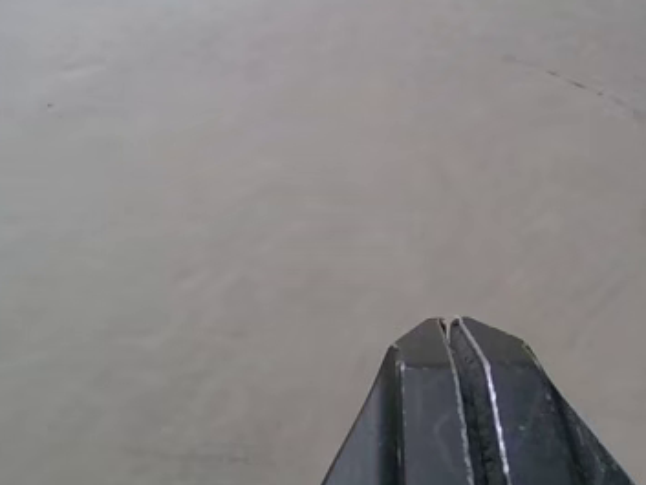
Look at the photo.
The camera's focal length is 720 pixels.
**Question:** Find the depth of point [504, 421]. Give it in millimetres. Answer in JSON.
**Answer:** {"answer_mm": 67}

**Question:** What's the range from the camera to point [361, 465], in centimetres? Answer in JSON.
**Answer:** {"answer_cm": 6.7}

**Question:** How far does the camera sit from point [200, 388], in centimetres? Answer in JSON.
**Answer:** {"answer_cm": 11.9}

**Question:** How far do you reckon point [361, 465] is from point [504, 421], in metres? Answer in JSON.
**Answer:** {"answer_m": 0.014}

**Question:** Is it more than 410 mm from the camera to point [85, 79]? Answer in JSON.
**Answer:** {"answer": false}

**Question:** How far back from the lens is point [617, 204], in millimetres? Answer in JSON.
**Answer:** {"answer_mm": 151}

